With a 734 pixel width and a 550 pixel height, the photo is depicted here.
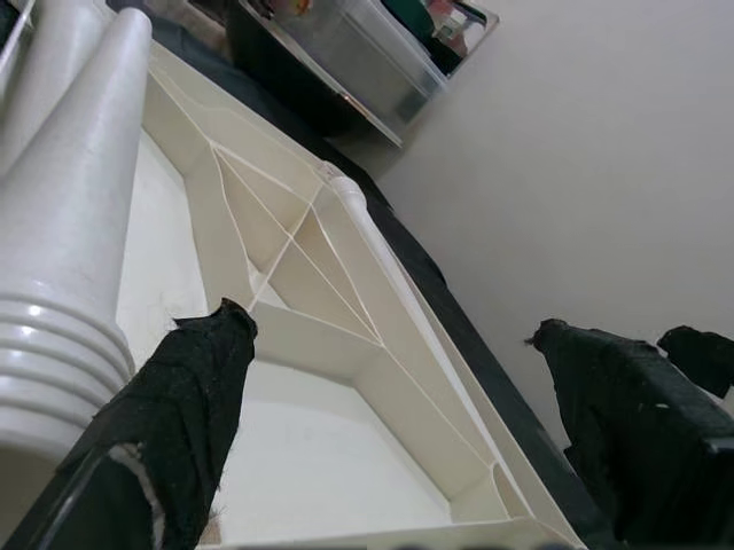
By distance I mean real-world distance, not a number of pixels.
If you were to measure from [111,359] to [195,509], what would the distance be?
34mm

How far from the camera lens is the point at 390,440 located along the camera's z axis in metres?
0.268

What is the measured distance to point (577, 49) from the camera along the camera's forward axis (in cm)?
78.5

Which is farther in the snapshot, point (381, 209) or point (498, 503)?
point (381, 209)

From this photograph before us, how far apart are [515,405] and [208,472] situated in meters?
0.596

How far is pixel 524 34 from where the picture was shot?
0.840m

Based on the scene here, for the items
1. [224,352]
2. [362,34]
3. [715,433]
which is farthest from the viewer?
[362,34]

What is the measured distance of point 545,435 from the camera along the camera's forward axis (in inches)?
23.90

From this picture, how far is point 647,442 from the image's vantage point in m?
0.069

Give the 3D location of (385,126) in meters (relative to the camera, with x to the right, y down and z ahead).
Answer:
(0.024, -0.279, 0.877)

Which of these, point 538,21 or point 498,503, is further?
point 538,21

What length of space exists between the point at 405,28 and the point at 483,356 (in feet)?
1.938

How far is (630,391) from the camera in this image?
0.072 meters

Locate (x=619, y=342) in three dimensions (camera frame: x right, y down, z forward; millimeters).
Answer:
(41, 11, 77)

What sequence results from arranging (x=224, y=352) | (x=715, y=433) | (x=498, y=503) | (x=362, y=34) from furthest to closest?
(x=362, y=34) → (x=498, y=503) → (x=224, y=352) → (x=715, y=433)

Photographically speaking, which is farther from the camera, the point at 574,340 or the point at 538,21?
the point at 538,21

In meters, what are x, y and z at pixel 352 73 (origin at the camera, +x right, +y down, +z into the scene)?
(-0.035, -0.352, 0.816)

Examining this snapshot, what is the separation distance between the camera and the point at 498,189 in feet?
2.609

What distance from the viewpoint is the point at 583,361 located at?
3.36 inches

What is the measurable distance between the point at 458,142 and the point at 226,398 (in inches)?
33.34

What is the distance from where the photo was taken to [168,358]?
7.1 cm

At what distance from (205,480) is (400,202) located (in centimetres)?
85.4

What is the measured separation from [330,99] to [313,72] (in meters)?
0.057
